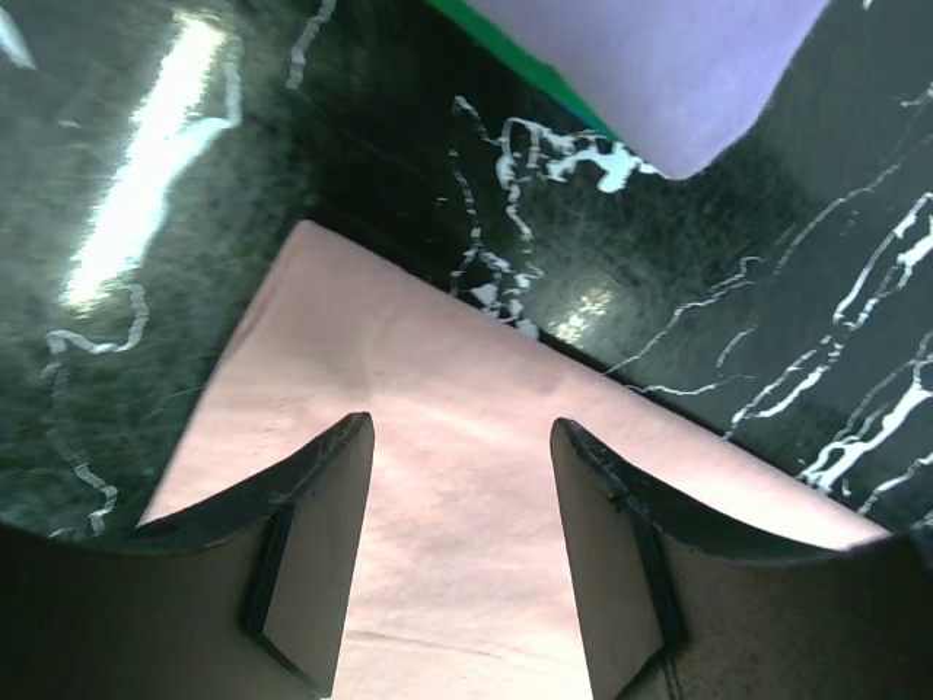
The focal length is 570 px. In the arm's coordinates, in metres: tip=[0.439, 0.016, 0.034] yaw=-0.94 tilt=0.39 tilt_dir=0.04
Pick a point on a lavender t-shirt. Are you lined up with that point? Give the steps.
Lavender t-shirt: pixel (678, 76)
Going straight down, the gripper lands at: (448, 390)
Gap right in the picture: about 0.030 m
Gap up in the picture: about 0.086 m
Picture right, in the arm's axes = (cos(yaw), sin(yaw)) = (cos(-0.94), sin(-0.94)) = (0.590, -0.808)
Picture up, in the arm's axes = (-sin(yaw), cos(yaw)) = (0.808, 0.590)
Move = gap right * picture right + gap up * picture up = 0.030 * (0.590, -0.808) + 0.086 * (0.808, 0.590) = (0.087, 0.026) m
Goal = tip + move = (0.439, 0.016) + (0.087, 0.026) = (0.526, 0.042) m
Distance to move = sqrt(0.087^2 + 0.026^2) = 0.091 m
Lined up (within 0.02 m)? 0.091 >= 0.02, so no
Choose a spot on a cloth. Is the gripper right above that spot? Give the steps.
Cloth: pixel (461, 613)
Going straight down, the gripper lands at: (448, 390)
Gap right in the picture: about 0.005 m
Gap up in the picture: about -0.107 m
Picture right, in the arm's axes = (cos(yaw), sin(yaw)) = (cos(-0.94), sin(-0.94)) = (0.590, -0.808)
Picture up, in the arm's axes = (-sin(yaw), cos(yaw)) = (0.808, 0.590)
Move = gap right * picture right + gap up * picture up = 0.005 * (0.590, -0.808) + (-0.107) * (0.808, 0.590) = (-0.084, -0.067) m
Goal = tip + move = (0.439, 0.016) + (-0.084, -0.067) = (0.355, -0.051) m
Distance to move = sqrt((-0.084)^2 + (-0.067)^2) = 0.107 m
Lined up (within 0.02 m)? 0.107 >= 0.02, so no
